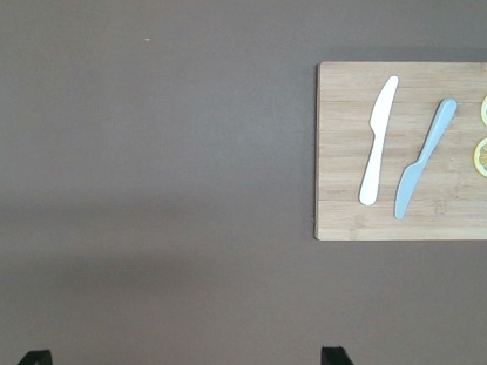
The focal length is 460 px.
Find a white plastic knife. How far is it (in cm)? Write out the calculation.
Location: (380, 115)
Edges: (365, 204), (388, 80)
Apparent size = √((388 - 365)² + (204 - 80)²) = 126 px
Real size ≈ 16.7 cm
Depth = focal length × real size / apparent size = 460 × 16.7 / 126 = 61.0 cm
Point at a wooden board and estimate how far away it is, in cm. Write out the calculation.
Location: (455, 203)
Edges: (439, 62), (439, 238)
Apparent size = 238 - 62 = 176 px
Real size ≈ 23.6 cm
Depth = focal length × real size / apparent size = 460 × 23.6 / 176 = 61.7 cm
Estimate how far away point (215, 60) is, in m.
0.61
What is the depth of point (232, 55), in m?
0.61
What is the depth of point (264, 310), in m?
0.63
